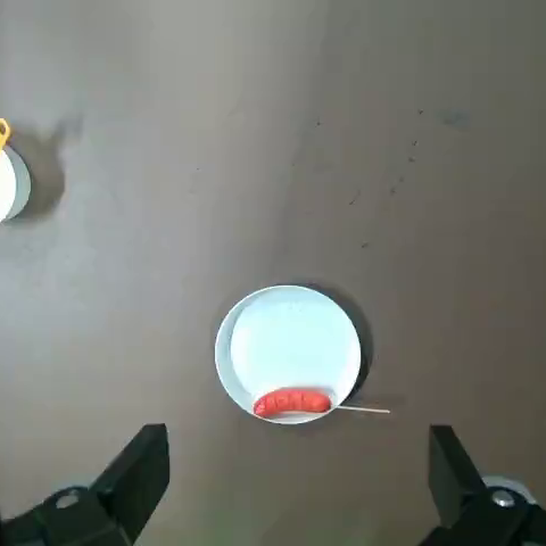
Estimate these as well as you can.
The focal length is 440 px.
Q: What is the lateral distance, with direction, from the gripper tips to the plate at (x=284, y=336)?
A: Left 4.5 cm
Q: Give me the fingertip distance to the sausage.
A: 41.3 cm
Q: If the hand keeps moving straight where it points, how far until the fingertips are level with the plate at (x=284, y=336)?
A: 40.4 cm
